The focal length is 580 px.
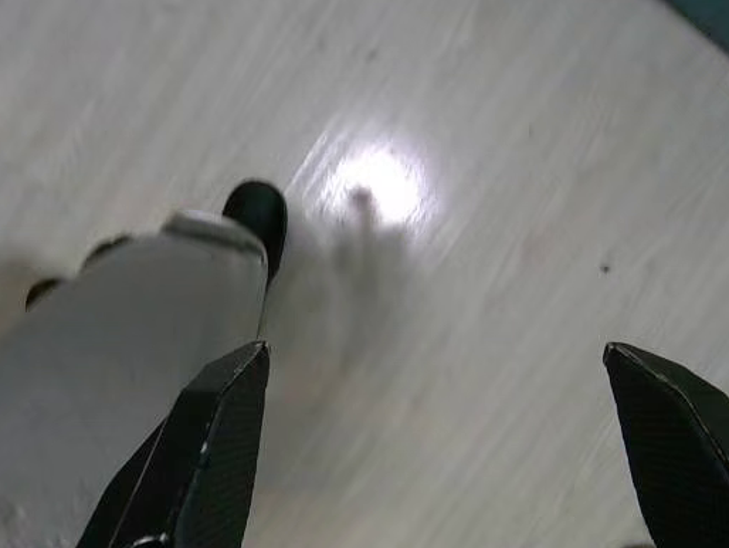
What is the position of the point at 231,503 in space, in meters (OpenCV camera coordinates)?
(-0.019, 0.033, 0.084)

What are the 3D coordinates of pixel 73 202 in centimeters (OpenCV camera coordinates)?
(-30.8, -7.6, 62.5)

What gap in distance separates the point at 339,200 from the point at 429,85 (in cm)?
15.8

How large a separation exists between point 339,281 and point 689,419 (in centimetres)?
57.5

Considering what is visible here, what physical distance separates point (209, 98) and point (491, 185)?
31.9 centimetres

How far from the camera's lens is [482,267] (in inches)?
25.85

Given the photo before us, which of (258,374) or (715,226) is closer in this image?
(258,374)

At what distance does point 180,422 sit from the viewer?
0.265 ft

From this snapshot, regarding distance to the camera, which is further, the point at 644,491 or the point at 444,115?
the point at 444,115

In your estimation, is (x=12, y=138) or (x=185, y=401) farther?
(x=12, y=138)

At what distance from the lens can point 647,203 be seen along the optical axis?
2.137 ft

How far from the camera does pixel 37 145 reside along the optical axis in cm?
61.7

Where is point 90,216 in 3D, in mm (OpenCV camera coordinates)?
(-291, -61, 627)

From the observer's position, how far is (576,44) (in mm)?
621

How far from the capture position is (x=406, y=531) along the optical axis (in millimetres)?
696

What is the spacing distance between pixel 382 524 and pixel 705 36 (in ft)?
2.195

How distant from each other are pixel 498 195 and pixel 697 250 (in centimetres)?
25.0

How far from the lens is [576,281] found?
26.11 inches

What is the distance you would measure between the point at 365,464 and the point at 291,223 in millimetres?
297

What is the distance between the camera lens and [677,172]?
0.647 m

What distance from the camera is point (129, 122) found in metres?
0.616
